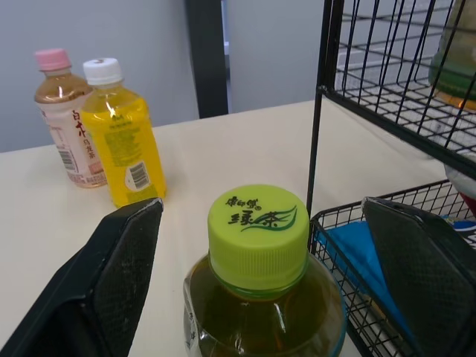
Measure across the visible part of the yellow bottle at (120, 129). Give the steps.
True size ~ 5.4 cm
Edge pixels: (91, 137), (150, 123)
Size in the image = sqrt((150 - 91)**2 + (137 - 123)**2) = 61 px
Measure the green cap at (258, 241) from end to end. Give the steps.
True size ~ 3.0 cm
Edge pixels: (258, 184), (258, 289)
Size in the image = 289 - 184 = 105 px
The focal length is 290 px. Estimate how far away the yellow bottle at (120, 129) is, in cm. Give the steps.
Depth = focal length * true size / size in the image = 290 * 5.4 / 61 = 25.7 cm
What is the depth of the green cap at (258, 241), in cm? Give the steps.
Depth = focal length * true size / size in the image = 290 * 3.0 / 105 = 8.3 cm
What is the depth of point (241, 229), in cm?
7.6
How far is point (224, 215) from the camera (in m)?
0.08
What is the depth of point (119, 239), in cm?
6.8
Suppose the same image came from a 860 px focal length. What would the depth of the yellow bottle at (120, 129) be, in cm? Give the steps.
Depth = focal length * true size / size in the image = 860 * 5.4 / 61 = 76.1 cm
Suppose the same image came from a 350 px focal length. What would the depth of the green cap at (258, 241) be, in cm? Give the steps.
Depth = focal length * true size / size in the image = 350 * 3.0 / 105 = 10.0 cm
